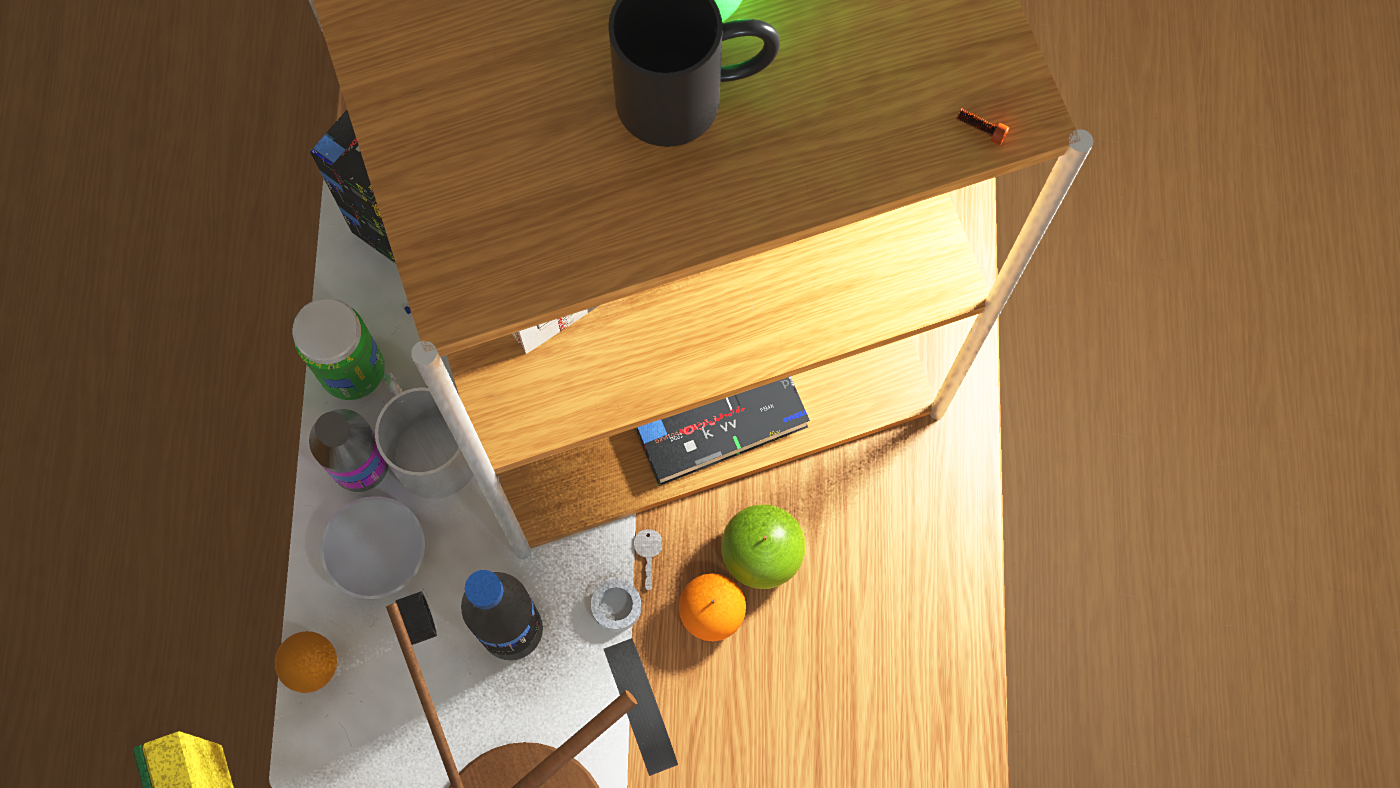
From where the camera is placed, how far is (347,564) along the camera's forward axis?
5.253 feet

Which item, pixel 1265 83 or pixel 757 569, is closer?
pixel 757 569

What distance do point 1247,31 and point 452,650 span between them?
5.972 ft

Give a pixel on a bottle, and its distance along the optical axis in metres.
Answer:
(501,614), 1.418 metres

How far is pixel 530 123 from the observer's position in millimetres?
1049

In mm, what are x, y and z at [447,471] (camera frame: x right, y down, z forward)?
(-235, 72, 1551)

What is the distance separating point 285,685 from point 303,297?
1.16 meters

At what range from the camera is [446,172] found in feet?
3.41

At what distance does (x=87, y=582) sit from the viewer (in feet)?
8.10

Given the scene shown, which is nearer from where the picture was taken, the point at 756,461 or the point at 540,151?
the point at 540,151

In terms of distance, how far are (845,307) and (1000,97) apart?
31.7 cm

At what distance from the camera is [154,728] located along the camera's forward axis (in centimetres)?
240.9

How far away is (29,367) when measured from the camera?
256.0 cm

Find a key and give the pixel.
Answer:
(648, 550)

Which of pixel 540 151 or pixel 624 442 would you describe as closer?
pixel 540 151

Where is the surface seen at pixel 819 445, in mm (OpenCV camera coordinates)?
(117, 50, 1627)

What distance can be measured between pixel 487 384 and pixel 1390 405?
5.719ft

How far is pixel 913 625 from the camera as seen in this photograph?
1596 millimetres

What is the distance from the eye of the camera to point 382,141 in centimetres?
104.5
